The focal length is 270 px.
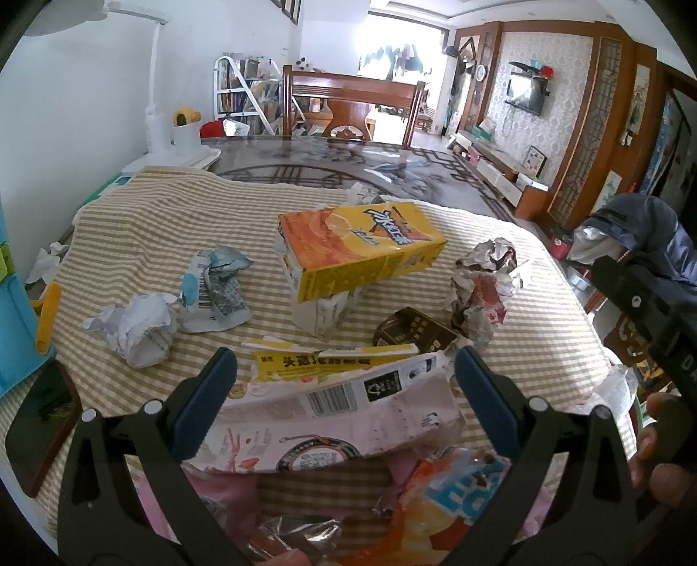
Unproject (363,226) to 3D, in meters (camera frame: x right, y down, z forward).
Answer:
(0.013, -0.036, 0.201)

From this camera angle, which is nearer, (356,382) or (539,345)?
(356,382)

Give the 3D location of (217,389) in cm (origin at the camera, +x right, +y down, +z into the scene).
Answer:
(-4.6, 4.1, 8.2)

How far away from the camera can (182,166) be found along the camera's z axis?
0.408 meters

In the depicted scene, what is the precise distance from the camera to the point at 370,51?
3569mm

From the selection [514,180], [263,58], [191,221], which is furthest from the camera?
[514,180]

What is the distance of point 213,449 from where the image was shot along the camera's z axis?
0.374 feet

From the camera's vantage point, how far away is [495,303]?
0.214 meters

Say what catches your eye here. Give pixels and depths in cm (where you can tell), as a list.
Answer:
- striped cloth [144, 227]: 27.9 cm
- flattened pink-white wrapper [340, 418]: 13.4 cm
- torn blue-white pack [218, 288]: 22.0 cm
- crumpled red-white wad [484, 288]: 22.1 cm
- dark brown packet [414, 331]: 22.0 cm
- orange-blue snack bag [453, 492]

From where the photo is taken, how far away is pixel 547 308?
28.2 centimetres

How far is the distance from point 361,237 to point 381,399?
110mm

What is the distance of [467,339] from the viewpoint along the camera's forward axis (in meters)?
0.199

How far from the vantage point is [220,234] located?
0.311 metres

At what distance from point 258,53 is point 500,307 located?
1832mm

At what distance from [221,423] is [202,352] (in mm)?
85

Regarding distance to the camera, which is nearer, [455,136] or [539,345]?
[539,345]

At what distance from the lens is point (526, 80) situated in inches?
79.37

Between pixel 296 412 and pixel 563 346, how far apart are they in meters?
0.308
